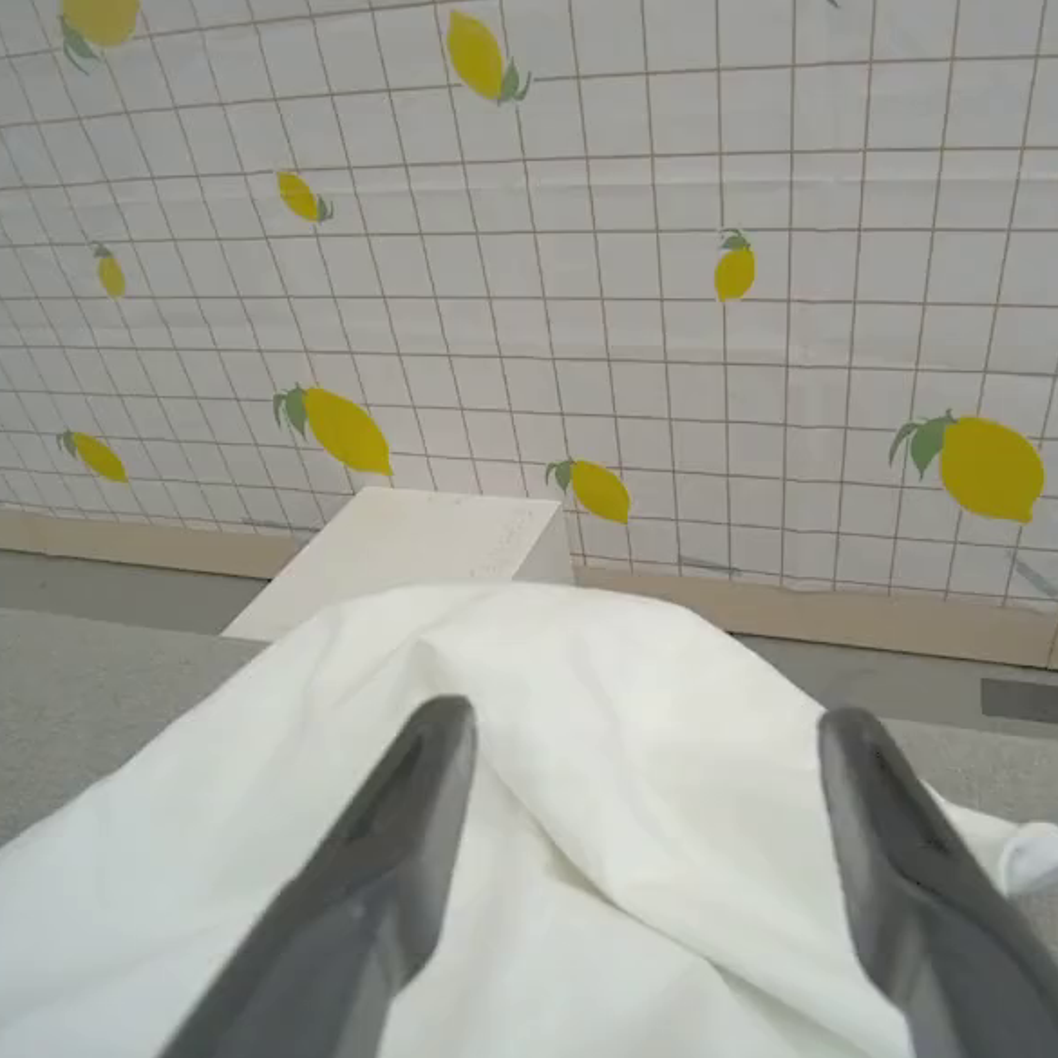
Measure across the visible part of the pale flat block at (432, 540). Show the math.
Physical span ≈ 26.6 cm
Edges: (279, 571), (564, 514)
Span in the image = √((564 − 279)² + (571 − 514)²) = 291 px
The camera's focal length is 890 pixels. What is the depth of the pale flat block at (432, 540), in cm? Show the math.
Distance from the camera = focal length × physical span ÷ span in the image = 890 × 26.6 ÷ 291 = 81.4 cm
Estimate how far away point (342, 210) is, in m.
0.72
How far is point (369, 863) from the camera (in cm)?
8.3
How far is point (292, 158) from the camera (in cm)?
70.8
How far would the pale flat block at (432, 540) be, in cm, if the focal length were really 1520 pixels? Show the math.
Distance from the camera = focal length × physical span ÷ span in the image = 1520 × 26.6 ÷ 291 = 138.9 cm
